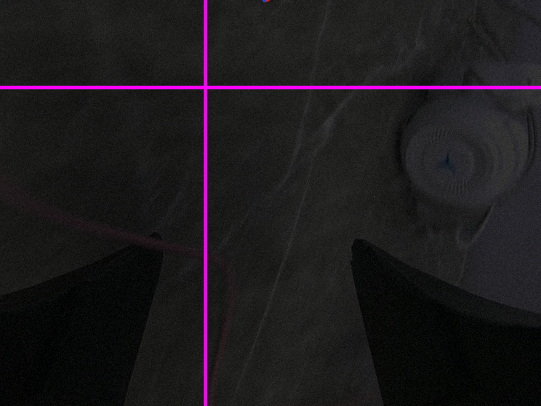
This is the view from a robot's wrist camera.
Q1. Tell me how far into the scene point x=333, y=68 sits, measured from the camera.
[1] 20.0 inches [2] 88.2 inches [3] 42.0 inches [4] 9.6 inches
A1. 4

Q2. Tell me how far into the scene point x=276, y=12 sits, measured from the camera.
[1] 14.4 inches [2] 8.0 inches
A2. 2

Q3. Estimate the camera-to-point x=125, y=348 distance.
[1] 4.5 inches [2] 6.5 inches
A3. 1

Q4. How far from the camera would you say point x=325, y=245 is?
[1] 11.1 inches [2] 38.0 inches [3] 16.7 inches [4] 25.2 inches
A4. 1

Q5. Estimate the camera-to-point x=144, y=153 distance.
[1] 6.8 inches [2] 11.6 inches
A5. 1

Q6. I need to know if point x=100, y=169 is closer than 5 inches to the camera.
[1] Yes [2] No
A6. 2

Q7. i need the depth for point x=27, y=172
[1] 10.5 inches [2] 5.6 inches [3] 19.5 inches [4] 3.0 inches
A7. 2

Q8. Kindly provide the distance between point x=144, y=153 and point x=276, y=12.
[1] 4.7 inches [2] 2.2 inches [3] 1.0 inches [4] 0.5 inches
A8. 1

